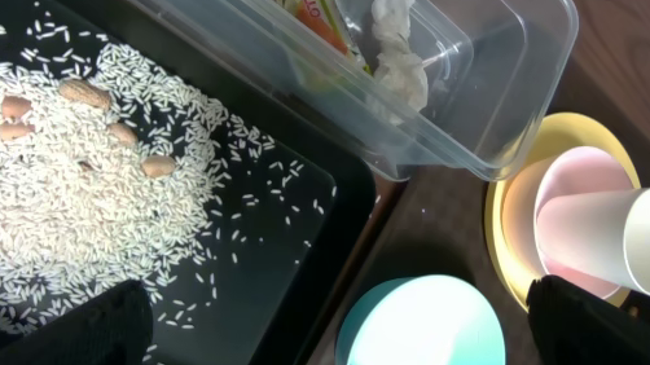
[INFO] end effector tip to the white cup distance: 26.5 cm
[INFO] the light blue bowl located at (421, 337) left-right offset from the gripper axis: 6.1 cm to the right
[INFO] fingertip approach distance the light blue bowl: 14.5 cm
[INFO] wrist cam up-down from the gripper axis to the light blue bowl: 18.3 cm down
